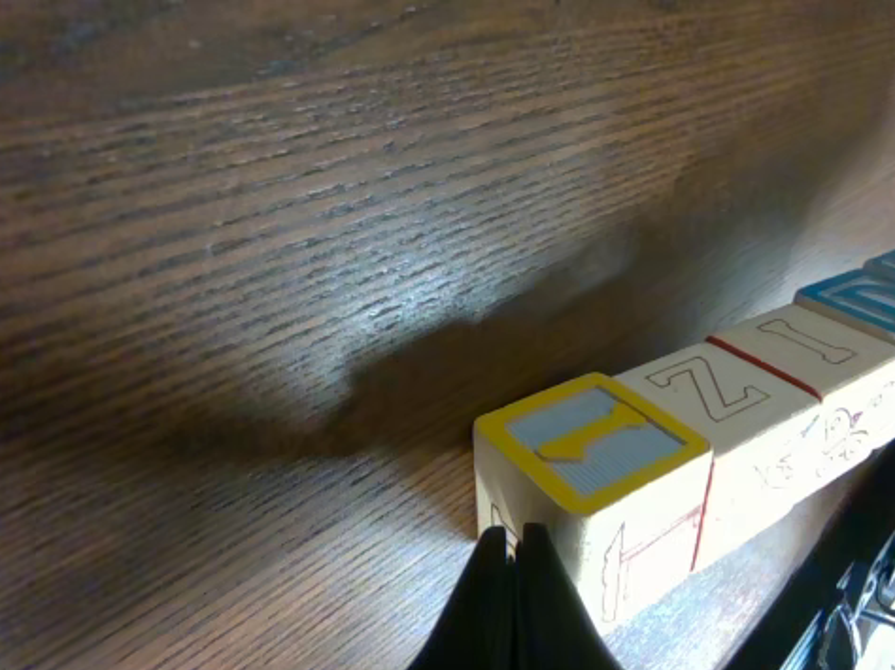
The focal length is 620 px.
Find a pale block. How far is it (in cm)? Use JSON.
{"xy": [591, 463], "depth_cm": 9.3}
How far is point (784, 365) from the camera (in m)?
0.12
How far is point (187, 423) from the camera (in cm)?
7.0
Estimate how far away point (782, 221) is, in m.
0.16
